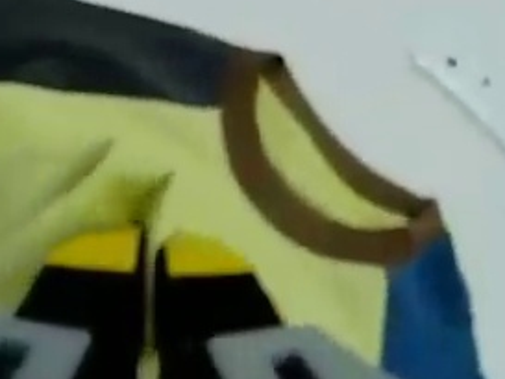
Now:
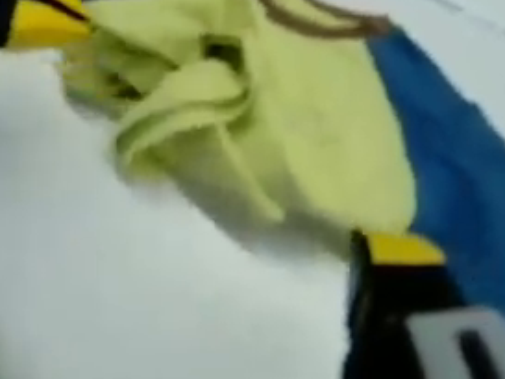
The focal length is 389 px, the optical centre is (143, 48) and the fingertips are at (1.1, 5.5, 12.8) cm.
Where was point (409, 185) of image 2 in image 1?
out of view
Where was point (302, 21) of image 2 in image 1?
[297, 200]
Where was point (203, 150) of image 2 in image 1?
out of view
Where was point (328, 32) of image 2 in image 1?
[334, 235]
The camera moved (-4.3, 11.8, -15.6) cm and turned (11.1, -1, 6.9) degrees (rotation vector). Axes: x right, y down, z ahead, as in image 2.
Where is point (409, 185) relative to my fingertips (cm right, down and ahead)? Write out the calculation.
In image 1: out of view, so can't triangulate
Depth ≈ 16.1 cm
Right of the camera ≈ 14.1 cm
Down from the camera ≈ 7.3 cm
Offset = (right, down, depth) - fingertips = (14.1, 7.3, 16.1) - (1.1, 5.5, 12.8) = (13.0, 1.8, 3.3) cm
Between the fingers? no
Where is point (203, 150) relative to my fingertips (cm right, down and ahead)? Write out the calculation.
In image 1: out of view, so can't triangulate
Depth ≈ 19.1 cm
Right of the camera ≈ 3.1 cm
Down from the camera ≈ 5.2 cm
Offset = (right, down, depth) - fingertips = (3.1, 5.2, 19.1) - (1.1, 5.5, 12.8) = (2.0, -0.3, 6.3) cm
Between the fingers? no
